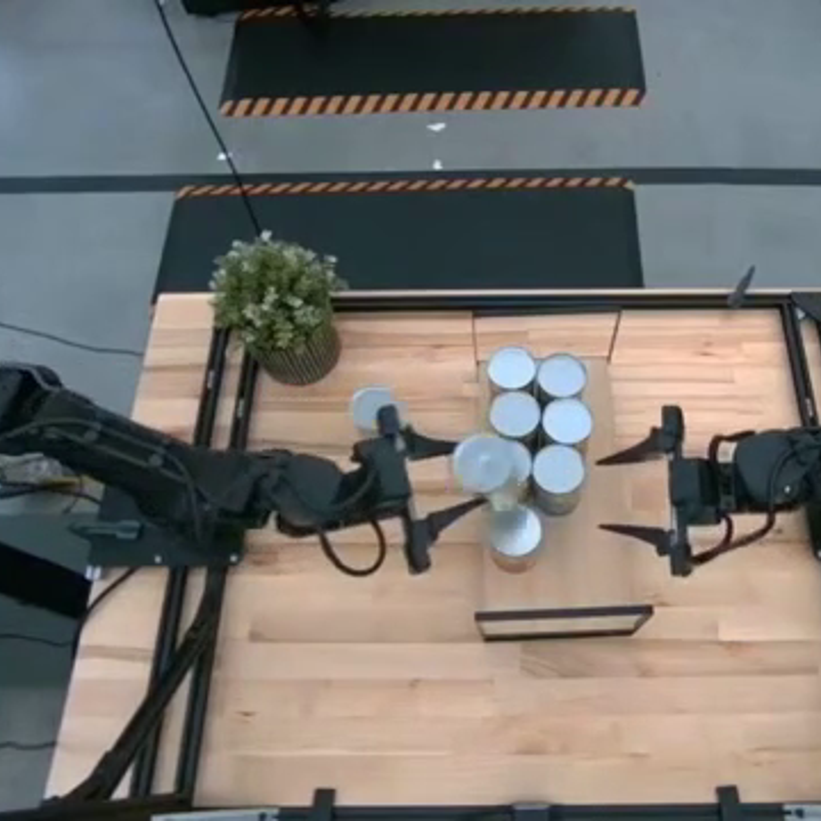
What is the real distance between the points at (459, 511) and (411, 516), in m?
0.052
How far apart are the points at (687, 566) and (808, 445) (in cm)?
17.5
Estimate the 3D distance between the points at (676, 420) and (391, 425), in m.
0.306
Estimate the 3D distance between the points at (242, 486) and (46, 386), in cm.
20.3
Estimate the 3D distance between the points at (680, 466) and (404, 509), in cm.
29.3
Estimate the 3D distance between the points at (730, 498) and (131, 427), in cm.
60.2
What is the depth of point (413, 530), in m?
0.755
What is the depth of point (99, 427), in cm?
69.1
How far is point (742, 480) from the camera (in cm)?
75.1
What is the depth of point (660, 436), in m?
0.790
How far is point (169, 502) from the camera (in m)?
0.886
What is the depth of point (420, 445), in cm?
78.7
